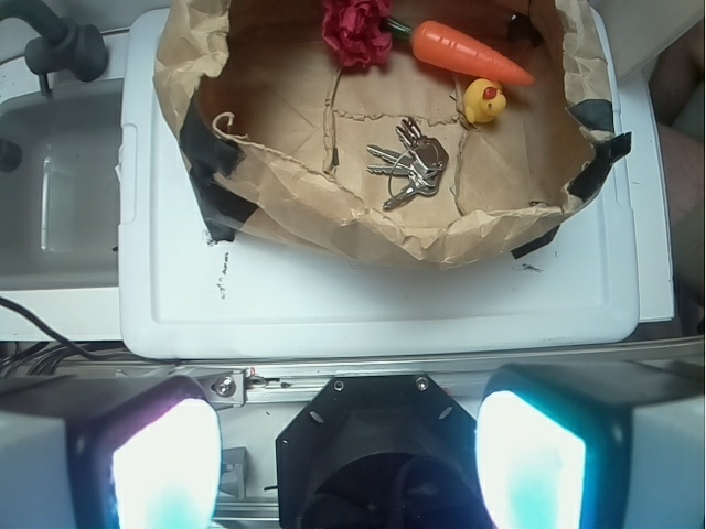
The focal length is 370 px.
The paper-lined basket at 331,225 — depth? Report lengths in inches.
~6.5 inches
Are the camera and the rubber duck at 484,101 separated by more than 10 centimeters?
yes
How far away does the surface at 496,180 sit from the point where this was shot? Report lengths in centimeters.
~28.3 centimeters
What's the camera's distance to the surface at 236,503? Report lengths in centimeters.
~26.9 centimeters
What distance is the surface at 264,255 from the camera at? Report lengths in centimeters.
~28.3 centimeters
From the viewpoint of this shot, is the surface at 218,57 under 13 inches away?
yes
